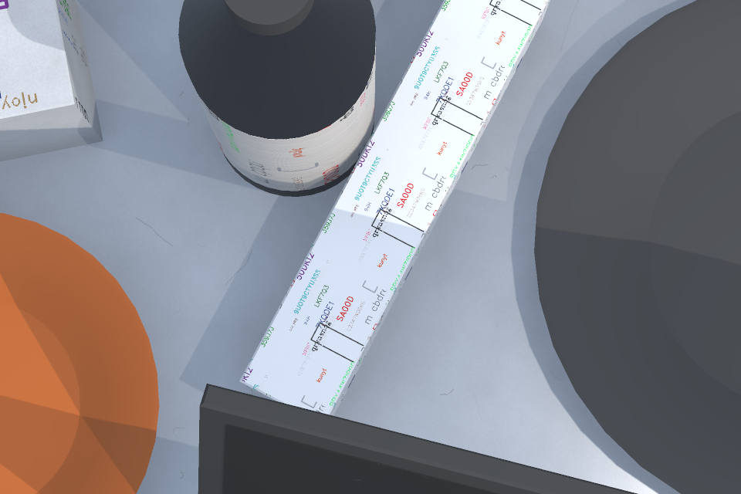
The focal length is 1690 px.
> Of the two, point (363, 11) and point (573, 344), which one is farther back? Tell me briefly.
Point (573, 344) is the farther one.
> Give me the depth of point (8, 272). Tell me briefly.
71.3 cm, roughly.
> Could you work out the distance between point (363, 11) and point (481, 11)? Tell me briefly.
I get 11.6 cm.
